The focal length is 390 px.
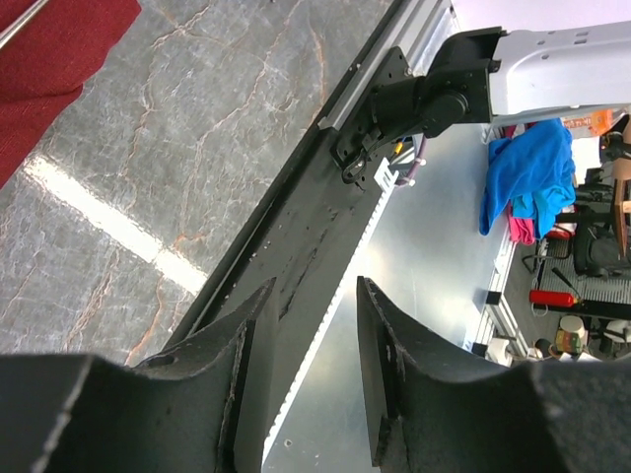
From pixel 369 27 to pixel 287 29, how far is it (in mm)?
143

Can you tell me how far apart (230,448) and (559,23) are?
2.429ft

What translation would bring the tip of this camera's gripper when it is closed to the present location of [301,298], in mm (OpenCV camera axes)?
(-18, 41, 235)

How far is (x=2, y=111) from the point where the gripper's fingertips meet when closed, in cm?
18.0

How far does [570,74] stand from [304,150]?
24.0 cm

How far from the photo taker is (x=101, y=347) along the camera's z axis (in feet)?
0.832

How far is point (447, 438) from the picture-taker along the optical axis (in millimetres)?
55

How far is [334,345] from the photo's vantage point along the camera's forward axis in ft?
1.393

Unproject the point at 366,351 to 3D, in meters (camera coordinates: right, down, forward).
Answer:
(0.015, 0.038, 0.128)

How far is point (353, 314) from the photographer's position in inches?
17.64

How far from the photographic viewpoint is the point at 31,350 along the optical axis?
226 millimetres

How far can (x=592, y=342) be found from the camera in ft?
15.498

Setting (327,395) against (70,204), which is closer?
(70,204)

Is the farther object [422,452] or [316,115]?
[316,115]

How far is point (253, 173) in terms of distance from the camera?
0.343m

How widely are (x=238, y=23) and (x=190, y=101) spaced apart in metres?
0.089

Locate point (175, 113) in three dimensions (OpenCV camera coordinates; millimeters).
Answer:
(-109, -93, 288)

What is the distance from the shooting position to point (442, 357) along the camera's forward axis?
7.8 cm

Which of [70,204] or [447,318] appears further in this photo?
[447,318]

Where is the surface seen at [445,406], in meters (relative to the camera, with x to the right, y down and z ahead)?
(0.016, 0.021, 0.048)

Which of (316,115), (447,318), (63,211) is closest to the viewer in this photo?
(63,211)

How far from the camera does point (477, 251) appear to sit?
719 millimetres

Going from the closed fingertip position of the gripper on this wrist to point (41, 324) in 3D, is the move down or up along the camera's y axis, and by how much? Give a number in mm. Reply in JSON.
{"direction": "down", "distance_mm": 34}

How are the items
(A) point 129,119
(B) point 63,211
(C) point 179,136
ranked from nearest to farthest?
(B) point 63,211 → (A) point 129,119 → (C) point 179,136

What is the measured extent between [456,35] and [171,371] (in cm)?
42.3

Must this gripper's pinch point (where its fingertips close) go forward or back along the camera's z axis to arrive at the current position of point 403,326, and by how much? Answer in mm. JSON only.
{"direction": "back", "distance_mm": 51}

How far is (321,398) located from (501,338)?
53.8cm
